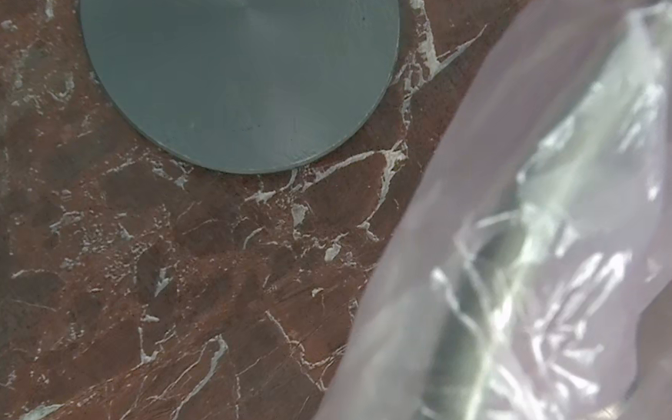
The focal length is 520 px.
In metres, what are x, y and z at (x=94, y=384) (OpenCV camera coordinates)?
(-0.143, 0.098, 0.306)

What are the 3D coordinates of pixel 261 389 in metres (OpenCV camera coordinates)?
(-0.046, 0.105, 0.311)

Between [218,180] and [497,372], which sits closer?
[497,372]

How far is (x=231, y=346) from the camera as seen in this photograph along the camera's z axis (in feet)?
1.037

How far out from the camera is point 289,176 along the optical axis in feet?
1.129

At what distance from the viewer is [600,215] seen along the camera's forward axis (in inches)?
2.54

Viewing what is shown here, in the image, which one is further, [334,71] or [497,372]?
[334,71]

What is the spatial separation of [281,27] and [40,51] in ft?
0.490

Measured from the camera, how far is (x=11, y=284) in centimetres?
31.6

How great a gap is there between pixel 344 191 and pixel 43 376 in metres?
0.208

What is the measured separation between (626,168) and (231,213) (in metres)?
0.289

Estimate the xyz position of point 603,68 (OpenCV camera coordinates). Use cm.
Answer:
(3.3, -1.6, 6.5)

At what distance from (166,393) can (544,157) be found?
297 millimetres

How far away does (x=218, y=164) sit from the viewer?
0.332 meters

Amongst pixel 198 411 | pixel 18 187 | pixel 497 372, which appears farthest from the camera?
pixel 18 187

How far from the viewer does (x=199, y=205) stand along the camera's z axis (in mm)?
335

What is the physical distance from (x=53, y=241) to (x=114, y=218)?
37mm

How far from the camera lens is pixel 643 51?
6.5 cm

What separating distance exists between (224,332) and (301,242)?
0.071 metres

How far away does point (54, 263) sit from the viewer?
321mm

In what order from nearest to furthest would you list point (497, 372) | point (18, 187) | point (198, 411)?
point (497, 372) < point (198, 411) < point (18, 187)

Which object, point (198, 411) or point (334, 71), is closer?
point (198, 411)

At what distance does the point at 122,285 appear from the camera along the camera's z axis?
32.1cm
